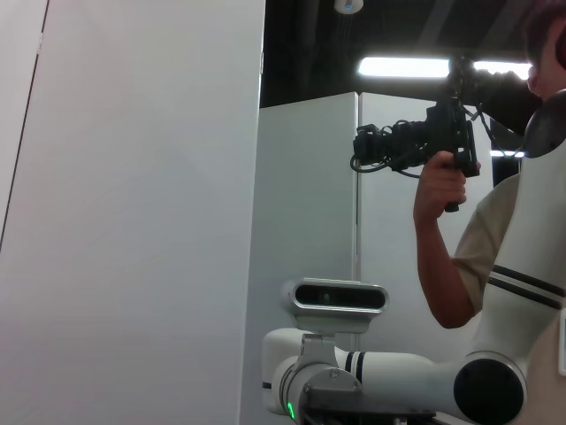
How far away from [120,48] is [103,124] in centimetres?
15.0

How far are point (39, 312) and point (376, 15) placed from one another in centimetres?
407.8

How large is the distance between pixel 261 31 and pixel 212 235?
0.395 metres

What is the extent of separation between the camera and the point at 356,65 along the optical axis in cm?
507.6

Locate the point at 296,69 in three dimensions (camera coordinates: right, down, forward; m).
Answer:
(0.176, -1.310, 4.843)

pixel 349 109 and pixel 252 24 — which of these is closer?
pixel 252 24

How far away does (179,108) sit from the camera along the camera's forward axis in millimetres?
961

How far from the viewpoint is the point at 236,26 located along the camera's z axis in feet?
3.299

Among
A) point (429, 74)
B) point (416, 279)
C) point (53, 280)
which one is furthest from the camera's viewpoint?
point (429, 74)

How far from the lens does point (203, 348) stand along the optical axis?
86.5 cm

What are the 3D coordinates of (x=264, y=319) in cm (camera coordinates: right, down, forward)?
(-3.3, 28.1, 145.9)

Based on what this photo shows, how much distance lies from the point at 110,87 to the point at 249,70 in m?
0.251

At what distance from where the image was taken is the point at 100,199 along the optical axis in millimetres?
912

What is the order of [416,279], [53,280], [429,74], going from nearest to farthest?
[53,280] < [416,279] < [429,74]

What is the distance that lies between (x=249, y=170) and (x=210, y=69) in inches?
8.01

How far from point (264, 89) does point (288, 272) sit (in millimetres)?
4148

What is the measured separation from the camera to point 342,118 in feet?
5.073

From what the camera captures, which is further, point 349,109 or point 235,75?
point 349,109

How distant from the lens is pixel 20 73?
0.916 meters

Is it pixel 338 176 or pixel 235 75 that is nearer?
pixel 235 75

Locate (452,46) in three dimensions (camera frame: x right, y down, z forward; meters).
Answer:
(1.518, -1.466, 4.710)

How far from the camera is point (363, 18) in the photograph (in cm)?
438.0

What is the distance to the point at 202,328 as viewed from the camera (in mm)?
872
